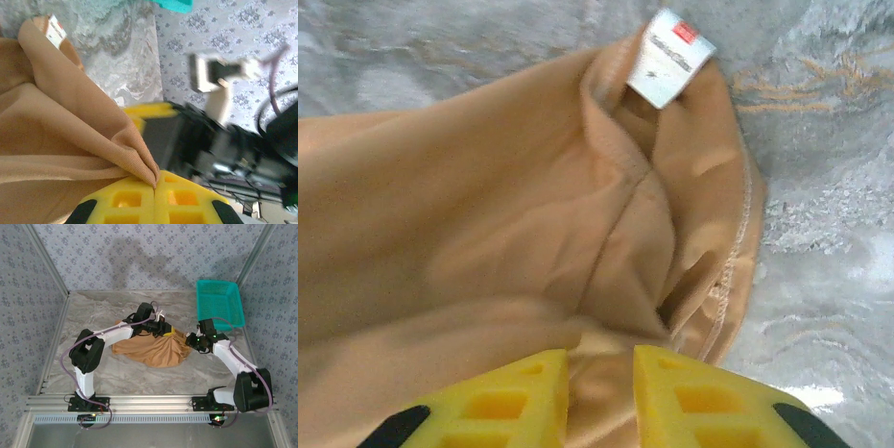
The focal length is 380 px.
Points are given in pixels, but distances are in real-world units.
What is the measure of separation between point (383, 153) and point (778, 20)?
147 mm

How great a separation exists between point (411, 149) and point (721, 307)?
0.420 ft

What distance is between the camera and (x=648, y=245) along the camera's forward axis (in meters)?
0.13

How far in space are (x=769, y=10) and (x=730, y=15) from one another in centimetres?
1.4

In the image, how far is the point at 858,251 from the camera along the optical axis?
0.14 m

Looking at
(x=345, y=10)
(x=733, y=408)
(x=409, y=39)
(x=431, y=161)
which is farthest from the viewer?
(x=345, y=10)

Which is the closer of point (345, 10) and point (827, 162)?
point (827, 162)

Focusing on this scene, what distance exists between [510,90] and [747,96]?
91 mm

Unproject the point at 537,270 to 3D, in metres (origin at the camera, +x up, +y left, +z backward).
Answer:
(-0.016, 0.020, -0.132)

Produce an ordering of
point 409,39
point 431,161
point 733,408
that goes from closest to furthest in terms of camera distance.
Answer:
point 733,408
point 431,161
point 409,39

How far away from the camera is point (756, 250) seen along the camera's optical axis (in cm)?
14.6

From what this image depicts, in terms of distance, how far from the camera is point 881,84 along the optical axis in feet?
0.42

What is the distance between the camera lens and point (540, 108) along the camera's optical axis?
0.14 m

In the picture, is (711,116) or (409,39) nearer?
(711,116)

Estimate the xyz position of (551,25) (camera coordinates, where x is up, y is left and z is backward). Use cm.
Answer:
(9.6, 2.2, -18.0)

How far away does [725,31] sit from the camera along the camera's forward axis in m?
0.15

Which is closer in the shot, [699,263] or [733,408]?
[733,408]

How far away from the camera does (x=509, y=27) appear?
0.19 meters

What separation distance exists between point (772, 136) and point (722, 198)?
33 millimetres

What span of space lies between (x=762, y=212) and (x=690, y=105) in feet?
0.17

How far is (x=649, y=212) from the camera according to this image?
0.14m

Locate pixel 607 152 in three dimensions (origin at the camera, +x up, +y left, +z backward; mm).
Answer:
(27, -4, -143)

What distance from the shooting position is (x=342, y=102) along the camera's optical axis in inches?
10.02
